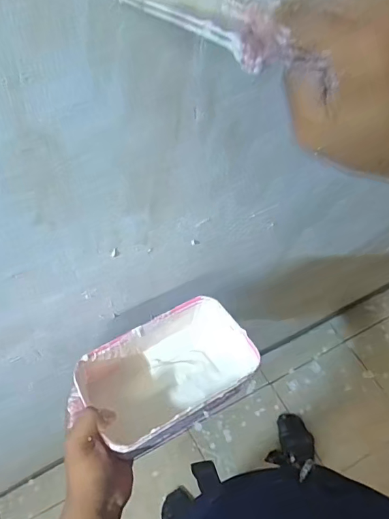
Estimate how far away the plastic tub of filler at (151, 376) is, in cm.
47.6
